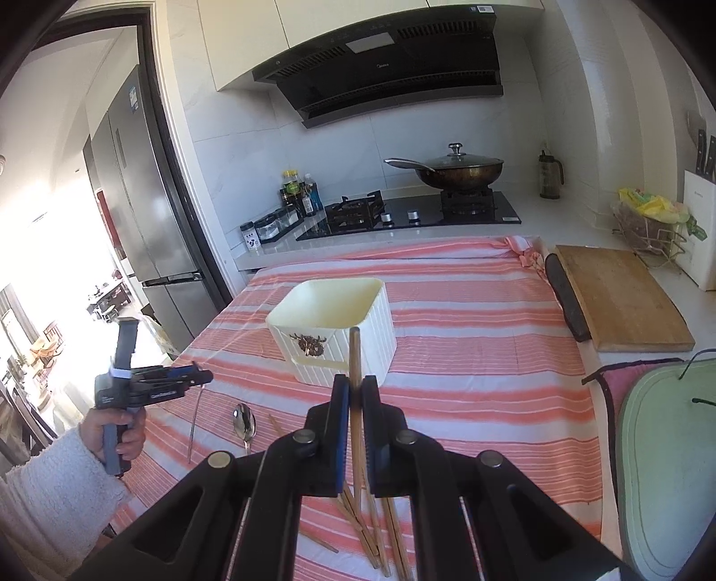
Judging by eye, the spot at pixel 509,160 is 90.6 centimetres from the camera.
The distance from the single chopstick at pixel 355,358 to the spot at pixel 251,311 is 64.5 centimetres.
Depth-wise, of the single chopstick at pixel 355,358 and the spot at pixel 251,311, the nearer is the single chopstick at pixel 355,358.
The distance from the camera to the spot at pixel 510,357 comes out to 36.4 centimetres.
